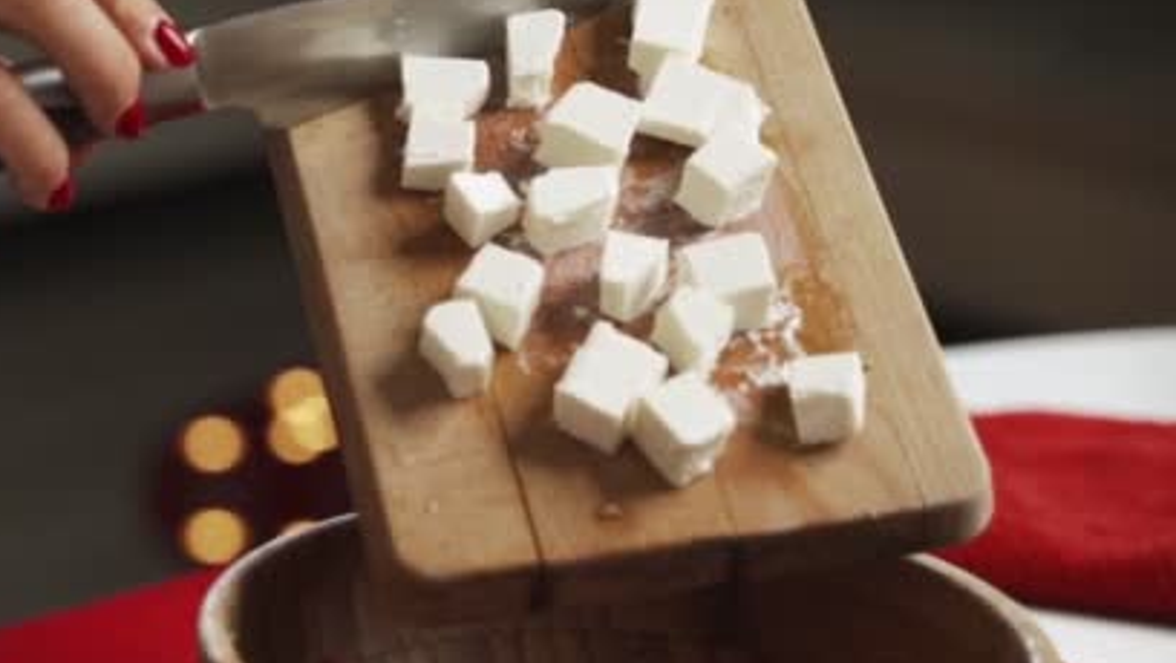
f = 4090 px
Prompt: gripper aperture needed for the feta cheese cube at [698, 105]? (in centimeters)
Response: Roughly 2.3 centimeters.

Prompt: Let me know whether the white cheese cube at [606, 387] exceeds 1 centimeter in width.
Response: Yes.

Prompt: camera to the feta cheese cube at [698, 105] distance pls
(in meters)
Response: Roughly 1.171 meters.

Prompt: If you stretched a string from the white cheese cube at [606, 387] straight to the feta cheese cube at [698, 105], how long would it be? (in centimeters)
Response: Roughly 11.6 centimeters.

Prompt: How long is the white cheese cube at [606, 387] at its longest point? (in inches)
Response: Roughly 1.2 inches.

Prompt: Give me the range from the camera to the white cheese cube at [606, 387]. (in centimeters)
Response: Roughly 109.5 centimeters.

